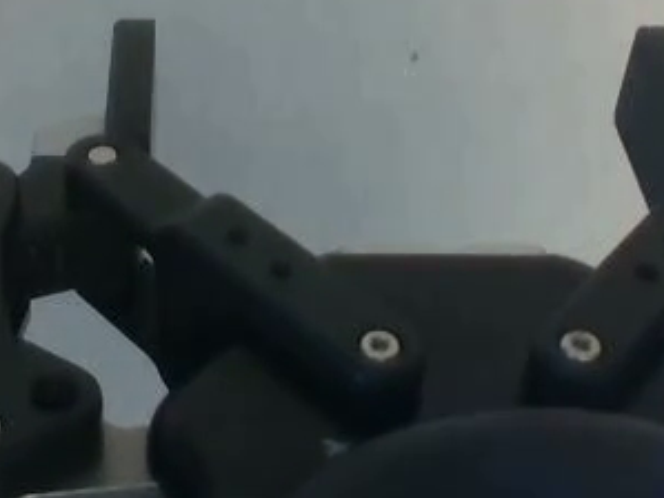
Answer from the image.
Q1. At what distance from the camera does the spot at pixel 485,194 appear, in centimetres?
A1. 44.6

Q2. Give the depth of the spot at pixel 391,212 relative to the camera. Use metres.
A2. 0.450

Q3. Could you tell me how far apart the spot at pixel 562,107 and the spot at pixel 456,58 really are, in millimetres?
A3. 39

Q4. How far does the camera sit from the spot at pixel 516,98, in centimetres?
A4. 42.2

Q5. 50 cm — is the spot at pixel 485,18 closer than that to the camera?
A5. yes

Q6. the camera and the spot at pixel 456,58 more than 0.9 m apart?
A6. no

